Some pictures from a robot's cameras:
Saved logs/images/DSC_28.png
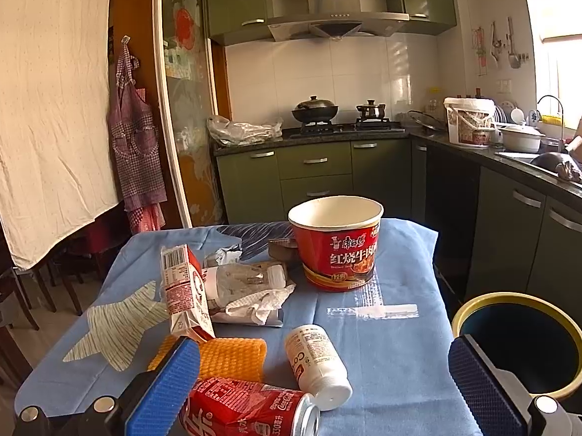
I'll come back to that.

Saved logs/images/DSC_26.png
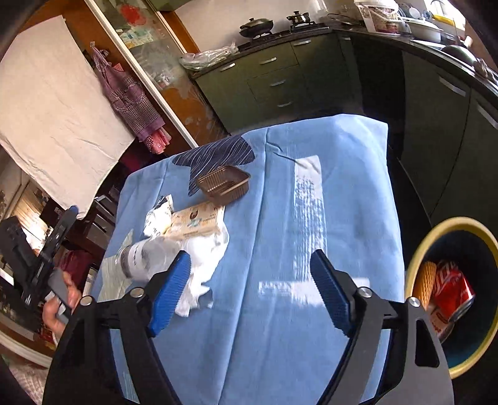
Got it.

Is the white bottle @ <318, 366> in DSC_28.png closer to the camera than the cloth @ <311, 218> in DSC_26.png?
No
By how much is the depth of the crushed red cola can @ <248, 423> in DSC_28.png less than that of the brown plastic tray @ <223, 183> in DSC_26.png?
0.094 m
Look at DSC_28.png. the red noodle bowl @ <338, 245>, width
0.110 m
